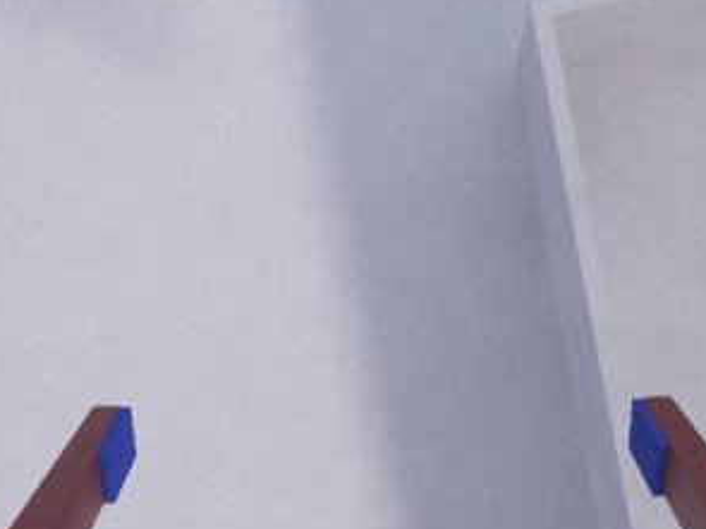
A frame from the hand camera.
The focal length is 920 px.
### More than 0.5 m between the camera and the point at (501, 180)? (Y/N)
N

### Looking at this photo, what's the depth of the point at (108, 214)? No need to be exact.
about 0.31 m

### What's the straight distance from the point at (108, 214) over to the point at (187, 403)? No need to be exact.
about 0.07 m

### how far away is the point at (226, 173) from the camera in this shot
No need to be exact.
about 0.31 m

